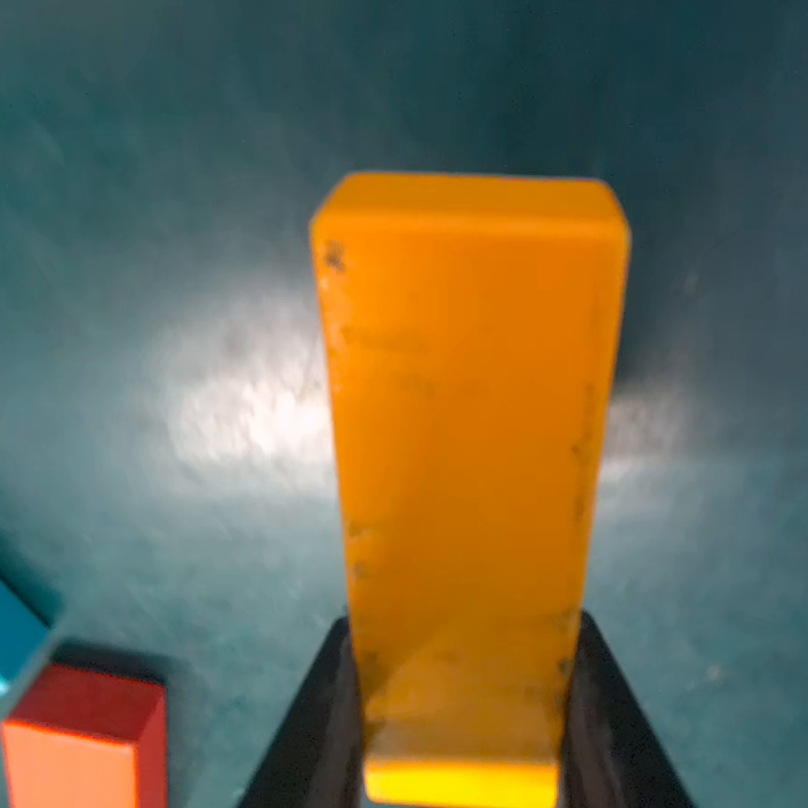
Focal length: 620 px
1. how wide the yellow block at x=469, y=274 is?
(1) 29 millimeters (2) 15 millimeters
1
2. Nearer to camera: the orange block at x=82, y=735, or the yellow block at x=469, y=274?
(1) the orange block (2) the yellow block
2
